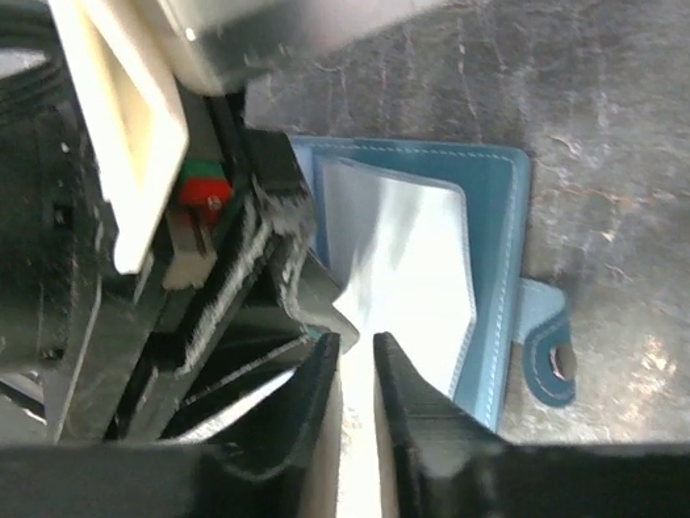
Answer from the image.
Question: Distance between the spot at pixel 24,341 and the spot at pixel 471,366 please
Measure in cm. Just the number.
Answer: 13.8

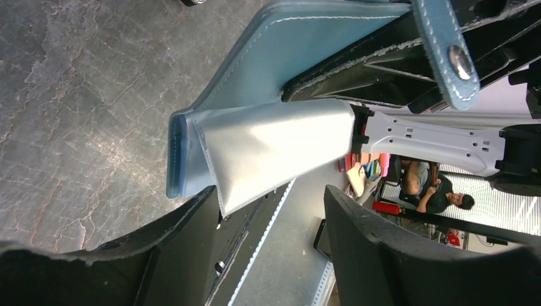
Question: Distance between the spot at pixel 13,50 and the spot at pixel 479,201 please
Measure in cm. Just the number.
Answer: 457.9

